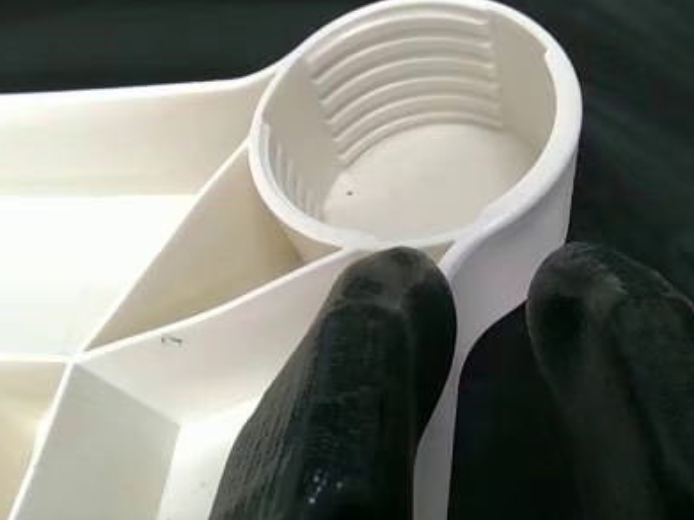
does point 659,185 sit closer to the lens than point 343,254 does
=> no
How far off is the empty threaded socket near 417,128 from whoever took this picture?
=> 6.3 inches
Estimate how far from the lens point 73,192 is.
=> 7.2 inches
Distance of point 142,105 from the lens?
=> 6.1 inches
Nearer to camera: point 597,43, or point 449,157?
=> point 449,157
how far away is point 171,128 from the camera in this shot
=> 6.2 inches
